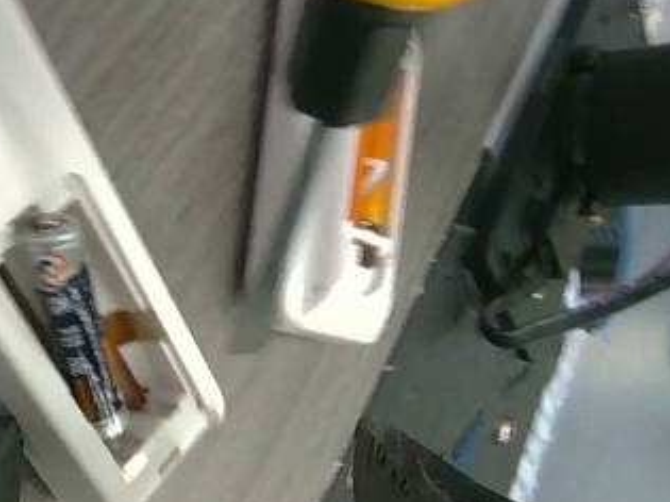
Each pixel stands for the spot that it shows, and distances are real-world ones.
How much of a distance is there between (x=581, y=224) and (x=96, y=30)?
0.825 ft

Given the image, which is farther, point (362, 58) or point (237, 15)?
point (237, 15)

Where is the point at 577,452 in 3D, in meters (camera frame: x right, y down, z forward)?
(0.112, 0.095, 0.405)

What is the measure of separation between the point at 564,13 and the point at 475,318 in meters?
0.147

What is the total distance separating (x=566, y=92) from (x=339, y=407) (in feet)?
0.566

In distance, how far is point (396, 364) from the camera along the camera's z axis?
0.269 metres

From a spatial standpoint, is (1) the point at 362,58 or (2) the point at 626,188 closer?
(1) the point at 362,58

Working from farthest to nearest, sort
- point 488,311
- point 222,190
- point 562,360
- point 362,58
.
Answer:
1. point 562,360
2. point 488,311
3. point 222,190
4. point 362,58

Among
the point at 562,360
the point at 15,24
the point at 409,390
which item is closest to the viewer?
the point at 15,24

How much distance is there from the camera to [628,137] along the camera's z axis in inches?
13.19

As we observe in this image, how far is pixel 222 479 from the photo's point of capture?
0.653 ft

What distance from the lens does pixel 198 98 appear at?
0.631 feet

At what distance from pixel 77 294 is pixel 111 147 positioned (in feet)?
0.135

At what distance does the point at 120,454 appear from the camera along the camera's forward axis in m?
0.150

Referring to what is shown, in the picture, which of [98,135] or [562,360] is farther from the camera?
[562,360]

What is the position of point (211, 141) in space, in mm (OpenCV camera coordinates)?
(-29, -25, 196)

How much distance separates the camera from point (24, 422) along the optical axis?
138 mm

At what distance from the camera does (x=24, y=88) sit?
0.426 feet

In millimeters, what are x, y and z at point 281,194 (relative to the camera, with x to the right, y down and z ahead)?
(-13, -13, 202)

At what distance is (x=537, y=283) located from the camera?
330 mm

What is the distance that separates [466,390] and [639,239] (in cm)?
20.1

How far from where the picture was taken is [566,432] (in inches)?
15.38

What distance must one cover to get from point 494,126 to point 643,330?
0.215 m
